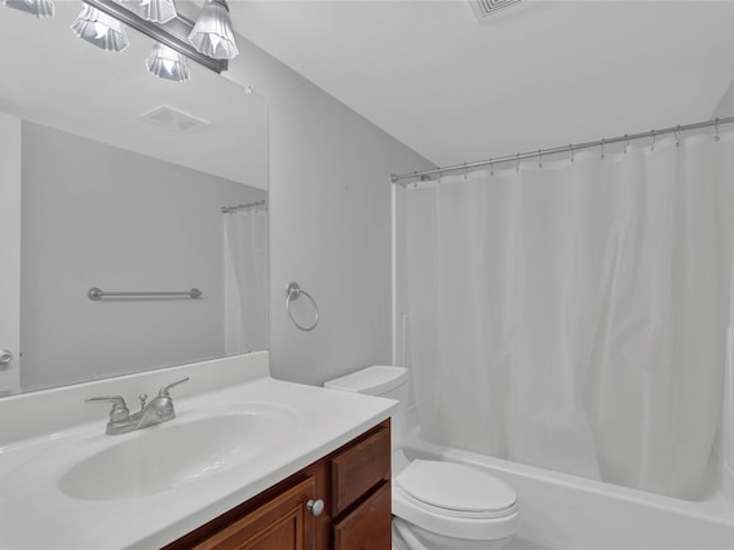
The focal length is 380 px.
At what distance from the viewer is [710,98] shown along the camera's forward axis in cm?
181

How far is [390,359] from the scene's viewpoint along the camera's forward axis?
7.54 ft

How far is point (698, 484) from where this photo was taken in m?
1.53

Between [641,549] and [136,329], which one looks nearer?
[136,329]

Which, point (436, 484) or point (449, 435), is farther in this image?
point (449, 435)

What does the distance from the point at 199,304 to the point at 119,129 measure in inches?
21.3

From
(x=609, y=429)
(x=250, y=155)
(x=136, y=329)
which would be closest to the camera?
(x=136, y=329)

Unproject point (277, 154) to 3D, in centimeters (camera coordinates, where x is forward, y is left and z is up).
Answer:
(154, 36, 49)

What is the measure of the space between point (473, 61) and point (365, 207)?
2.83 feet

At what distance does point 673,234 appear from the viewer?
156cm

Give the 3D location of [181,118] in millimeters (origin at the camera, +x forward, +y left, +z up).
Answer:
(1218, 586, 498)

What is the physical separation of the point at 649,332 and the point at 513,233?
0.73 m

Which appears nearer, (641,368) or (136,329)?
(136,329)

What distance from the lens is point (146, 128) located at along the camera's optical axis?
1.12m

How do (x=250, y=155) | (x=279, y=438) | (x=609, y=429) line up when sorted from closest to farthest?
1. (x=279, y=438)
2. (x=250, y=155)
3. (x=609, y=429)

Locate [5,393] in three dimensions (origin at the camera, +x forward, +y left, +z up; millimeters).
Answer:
(854, 790, -259)

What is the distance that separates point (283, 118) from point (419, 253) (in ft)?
3.41

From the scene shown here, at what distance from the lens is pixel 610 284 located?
168cm

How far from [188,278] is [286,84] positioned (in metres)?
0.92

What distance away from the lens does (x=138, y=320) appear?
3.50 feet

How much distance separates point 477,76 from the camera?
1.67 meters

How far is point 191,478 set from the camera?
930mm

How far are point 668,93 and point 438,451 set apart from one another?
2.13 meters
